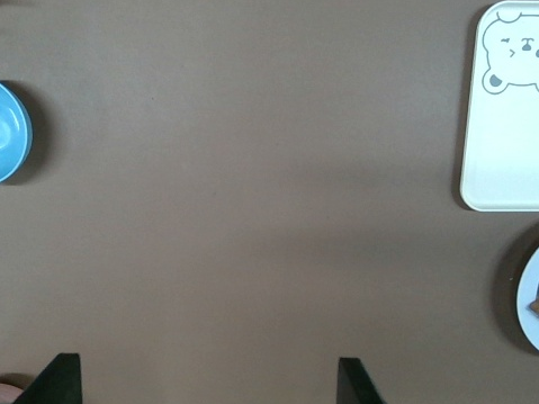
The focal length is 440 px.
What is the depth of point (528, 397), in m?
0.65
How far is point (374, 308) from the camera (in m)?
0.62
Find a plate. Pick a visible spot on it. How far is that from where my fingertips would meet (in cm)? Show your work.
Where the fingertips would meet: at (210, 379), depth: about 16.4 cm
Plate: at (528, 161), depth: about 58.1 cm
Forward = object depth - fingertip depth = 58.1 - 16.4 = 41.7 cm
Right of the fingertips: about 40.1 cm
Down from the fingertips: about -13.3 cm
Straight-line distance = sqrt(forward^2 + right^2 + down^2) = sqrt(41.7^2 + 40.1^2 + (-13.3)^2) = 59.4 cm
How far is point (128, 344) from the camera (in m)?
0.63
